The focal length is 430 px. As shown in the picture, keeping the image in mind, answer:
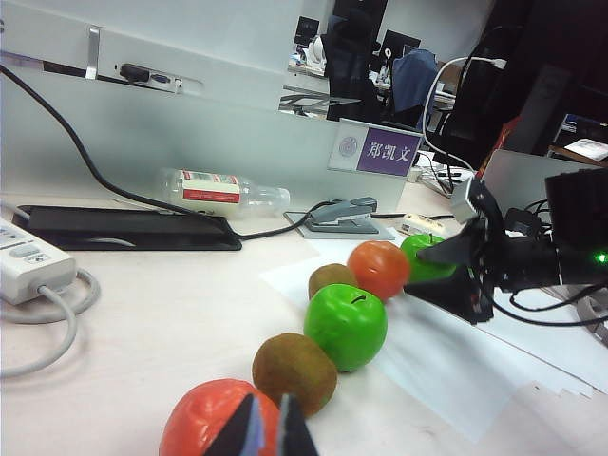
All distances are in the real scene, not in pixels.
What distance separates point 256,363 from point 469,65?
3.177ft

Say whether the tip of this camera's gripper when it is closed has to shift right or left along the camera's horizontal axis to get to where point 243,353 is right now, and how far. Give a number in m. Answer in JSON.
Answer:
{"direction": "left", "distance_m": 0.055}

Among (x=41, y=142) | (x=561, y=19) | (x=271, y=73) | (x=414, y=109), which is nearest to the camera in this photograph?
(x=41, y=142)

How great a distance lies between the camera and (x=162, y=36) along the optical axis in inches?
27.69

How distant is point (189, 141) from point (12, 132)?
0.708ft

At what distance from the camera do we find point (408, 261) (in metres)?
0.60

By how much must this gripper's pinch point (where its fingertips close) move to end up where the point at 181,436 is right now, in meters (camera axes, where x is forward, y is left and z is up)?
(0.146, 0.063, -0.077)

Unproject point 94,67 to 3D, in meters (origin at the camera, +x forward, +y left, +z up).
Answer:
(0.695, 0.349, 0.259)

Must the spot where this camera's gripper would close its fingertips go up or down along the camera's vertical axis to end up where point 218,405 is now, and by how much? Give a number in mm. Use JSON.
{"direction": "down", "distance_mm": 67}

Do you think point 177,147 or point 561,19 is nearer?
point 177,147

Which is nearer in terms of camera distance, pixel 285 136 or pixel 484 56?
pixel 285 136

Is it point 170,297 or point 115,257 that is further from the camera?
point 115,257

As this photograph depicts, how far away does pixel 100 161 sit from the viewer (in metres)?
0.60

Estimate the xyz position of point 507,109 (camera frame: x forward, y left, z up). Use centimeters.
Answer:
(105.8, -47.7, 29.2)

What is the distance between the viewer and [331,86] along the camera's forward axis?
2193mm

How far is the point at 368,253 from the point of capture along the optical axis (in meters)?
0.52

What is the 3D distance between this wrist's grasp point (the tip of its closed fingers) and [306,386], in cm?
25.3

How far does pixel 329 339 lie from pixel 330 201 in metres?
0.42

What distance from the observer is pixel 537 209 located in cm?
106.3

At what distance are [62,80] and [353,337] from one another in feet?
1.53

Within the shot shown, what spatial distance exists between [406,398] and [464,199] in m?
0.20

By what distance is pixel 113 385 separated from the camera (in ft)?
1.12

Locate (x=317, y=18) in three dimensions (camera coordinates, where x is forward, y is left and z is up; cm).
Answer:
(534.3, -6.9, 259.8)

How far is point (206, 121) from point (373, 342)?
410mm

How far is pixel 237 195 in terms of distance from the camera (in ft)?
2.10

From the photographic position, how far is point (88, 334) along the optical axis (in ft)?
1.25

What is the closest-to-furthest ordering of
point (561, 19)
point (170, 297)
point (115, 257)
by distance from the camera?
point (170, 297)
point (115, 257)
point (561, 19)
